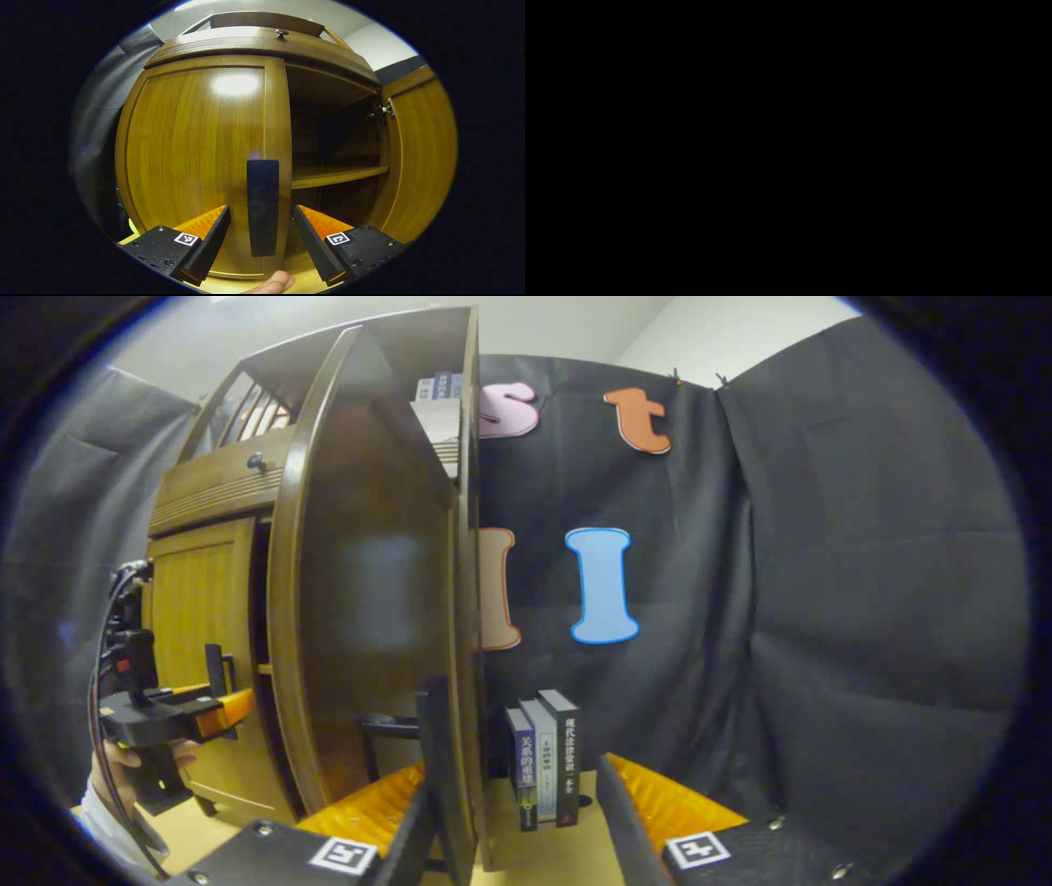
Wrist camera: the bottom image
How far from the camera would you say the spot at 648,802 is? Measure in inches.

Around 3.8 inches.

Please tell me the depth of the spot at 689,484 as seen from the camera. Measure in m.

Around 0.834 meters.

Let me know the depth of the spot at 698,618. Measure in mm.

It's 764 millimeters away.

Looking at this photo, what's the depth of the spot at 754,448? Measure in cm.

77.7 centimeters, roughly.

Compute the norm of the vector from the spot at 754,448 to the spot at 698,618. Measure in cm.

Around 61.8 centimeters.

